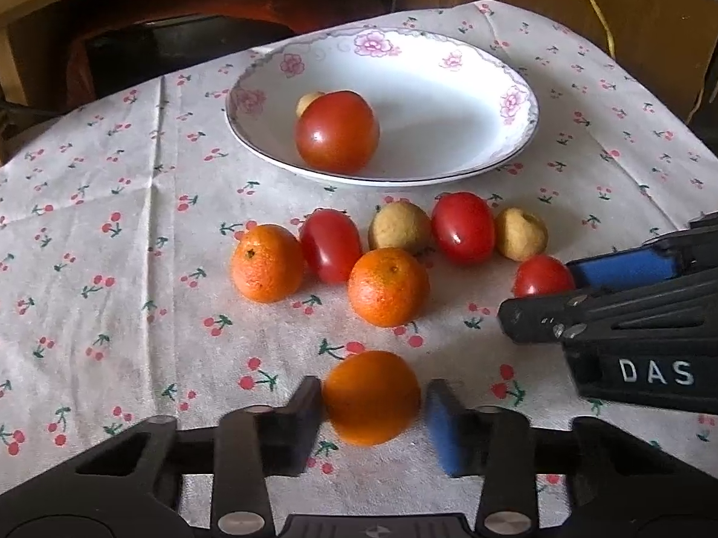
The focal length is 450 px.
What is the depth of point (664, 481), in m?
0.061
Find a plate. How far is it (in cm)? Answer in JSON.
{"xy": [454, 110], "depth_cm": 27.6}
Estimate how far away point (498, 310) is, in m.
0.193
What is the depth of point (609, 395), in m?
0.100
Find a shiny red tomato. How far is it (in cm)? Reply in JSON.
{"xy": [463, 228], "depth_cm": 19.4}
